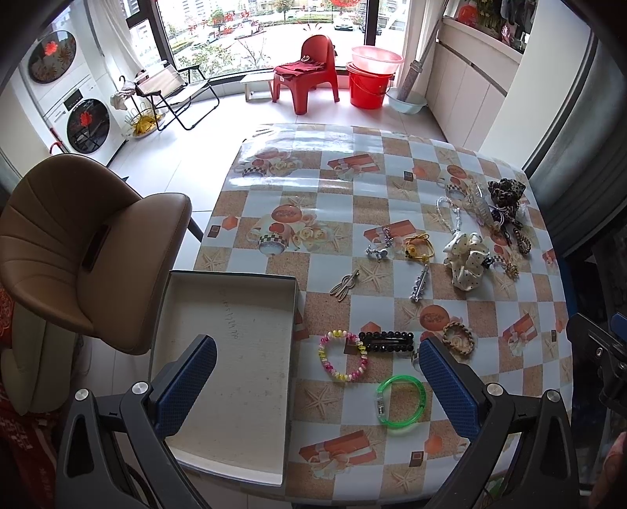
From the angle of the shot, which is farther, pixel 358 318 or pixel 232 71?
pixel 232 71

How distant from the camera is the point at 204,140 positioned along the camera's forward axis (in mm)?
1405

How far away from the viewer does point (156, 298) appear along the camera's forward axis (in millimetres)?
509

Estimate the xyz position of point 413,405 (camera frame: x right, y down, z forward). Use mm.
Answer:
(138, 195, 285)

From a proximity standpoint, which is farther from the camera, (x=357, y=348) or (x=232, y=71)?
(x=232, y=71)

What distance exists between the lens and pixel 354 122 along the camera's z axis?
1422 millimetres

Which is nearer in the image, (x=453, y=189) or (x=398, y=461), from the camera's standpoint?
(x=398, y=461)

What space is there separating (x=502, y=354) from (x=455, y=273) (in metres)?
0.172

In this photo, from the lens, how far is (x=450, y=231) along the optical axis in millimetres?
399

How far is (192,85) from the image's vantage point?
1390mm

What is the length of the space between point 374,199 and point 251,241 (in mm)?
235

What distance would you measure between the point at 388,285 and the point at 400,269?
0.035 meters

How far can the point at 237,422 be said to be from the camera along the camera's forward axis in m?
0.274

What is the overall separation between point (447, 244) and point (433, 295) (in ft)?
0.284

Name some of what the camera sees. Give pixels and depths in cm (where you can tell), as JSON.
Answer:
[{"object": "desk", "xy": [298, 157], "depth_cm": 47.4}, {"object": "pink basin", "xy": [376, 59]}]

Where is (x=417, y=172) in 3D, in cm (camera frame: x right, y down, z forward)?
(21.5, -20.3, 45.4)

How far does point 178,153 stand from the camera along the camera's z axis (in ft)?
4.491

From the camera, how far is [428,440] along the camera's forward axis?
0.849 ft
